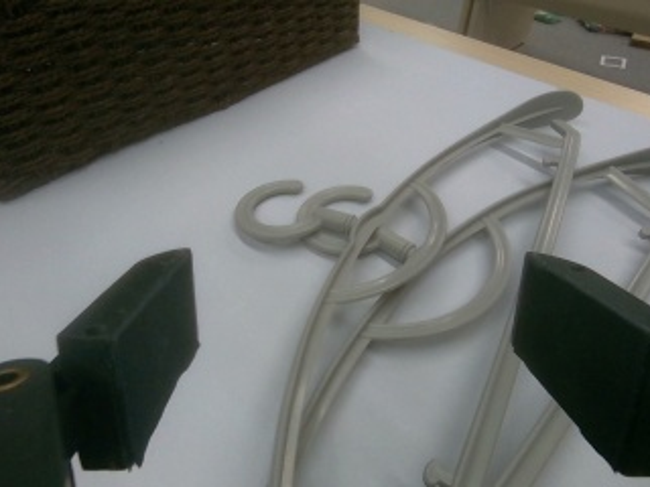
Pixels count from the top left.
A string stretched from the hooks at (311,216) to pixel (98,311) would measure 21.7 cm.
Of the two, the hooks at (311,216) and pixel (98,311), the one nearest the camera is pixel (98,311).
Along the camera's viewing axis, pixel (602,94) is 44.2 cm out.
Along the camera's viewing axis, pixel (163,106) is 34.4 cm out.
Of the two, pixel (25,226) and pixel (114,327), the farther is pixel (25,226).
